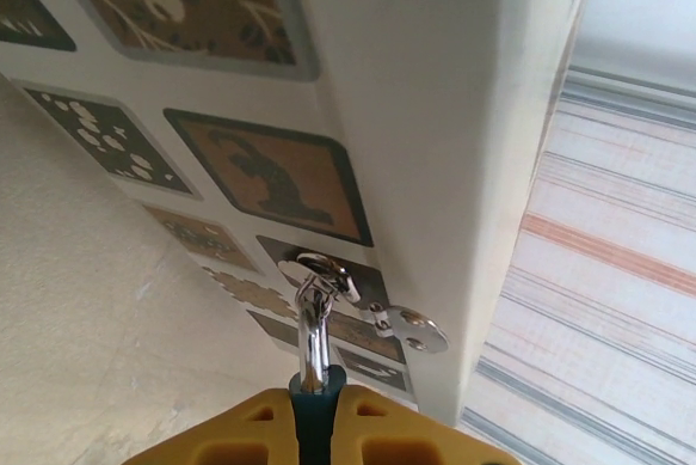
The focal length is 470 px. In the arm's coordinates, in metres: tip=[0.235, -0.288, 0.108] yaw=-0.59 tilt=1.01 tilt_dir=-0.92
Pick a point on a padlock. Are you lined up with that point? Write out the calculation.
Padlock: at (319, 390)
Where the gripper would land, going straight down: (48, 240)
Gap right in the picture ≈ -0.001 m
Gap up in the picture ≈ 0.011 m, ignoring height (the point only appears below the landing spot because of the viewpoint)
Picture right, in the arm's axes = (cos(yaw), sin(yaw)) = (cos(-0.59), sin(-0.59)) = (0.831, -0.556)
Picture up, in the arm's axes = (-sin(yaw), cos(yaw)) = (0.556, 0.831)
Move = gap right × picture right + gap up × picture up = -0.001 × (0.831, -0.556) + 0.011 × (0.556, 0.831) = (0.005, 0.010) m
Target = tip + move = (0.235, -0.288) + (0.005, 0.010) = (0.240, -0.278) m
Distance to move = √(0.005² + 0.010²) = 0.011 m
Lined up (within 0.02 m)? 0.011 < 0.02, so yes
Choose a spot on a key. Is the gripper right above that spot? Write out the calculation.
Key: at (416, 329)
Where the gripper would land, going straight down: (48, 240)
Gap right in the picture ≈ 0.022 m
Gap up in the picture ≈ 0.010 m, ignoring height (the point only appears below the landing spot because of the viewpoint)
Picture right, in the arm's axes = (cos(yaw), sin(yaw)) = (cos(-0.59), sin(-0.59)) = (0.831, -0.556)
Picture up, in the arm's axes = (-sin(yaw), cos(yaw)) = (0.556, 0.831)
Move = gap right × picture right + gap up × picture up = 0.022 × (0.831, -0.556) + 0.010 × (0.556, 0.831) = (0.024, -0.004) m
Target = tip + move = (0.235, -0.288) + (0.024, -0.004) = (0.259, -0.292) m
Distance to move = √(0.024² + (-0.004)²) = 0.024 m
Lined up (within 0.02 m)? 0.024 ≥ 0.02, so no
